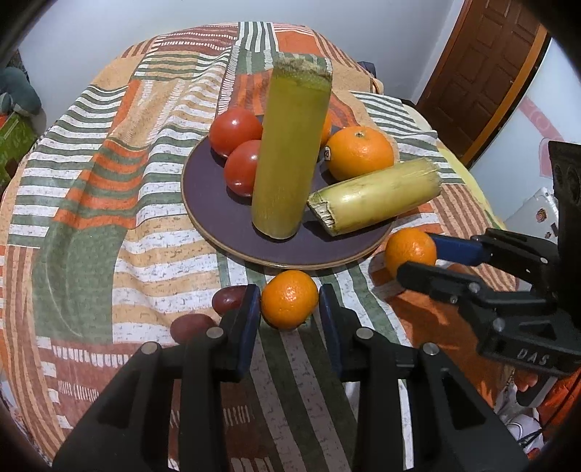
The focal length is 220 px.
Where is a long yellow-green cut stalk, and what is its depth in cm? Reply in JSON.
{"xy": [299, 92], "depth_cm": 9.6}
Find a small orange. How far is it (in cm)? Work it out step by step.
Pixel: (289, 297)
Edge pixels: (267, 321), (310, 277)
Size in pixels = √((310 − 267)² + (321 − 277)²) = 62 px
Actual size ≈ 3.2 cm
Distance = focal length × actual size ÷ size in pixels = 220 × 3.2 ÷ 62 = 11.4 cm
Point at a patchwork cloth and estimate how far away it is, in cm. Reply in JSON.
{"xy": [104, 256], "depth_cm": 12.3}
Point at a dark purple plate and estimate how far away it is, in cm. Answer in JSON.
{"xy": [218, 214], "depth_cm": 15.5}
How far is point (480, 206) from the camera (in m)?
0.23
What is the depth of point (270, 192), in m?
0.13
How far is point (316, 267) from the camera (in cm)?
13.4
